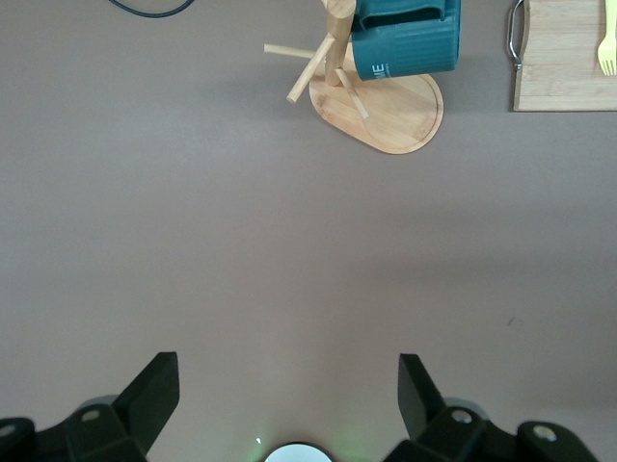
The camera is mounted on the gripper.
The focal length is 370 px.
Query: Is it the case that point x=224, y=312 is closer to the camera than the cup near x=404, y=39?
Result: No.
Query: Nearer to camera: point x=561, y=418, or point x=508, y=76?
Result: Point x=508, y=76.
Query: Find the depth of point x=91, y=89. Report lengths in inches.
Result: ~24.0 inches.
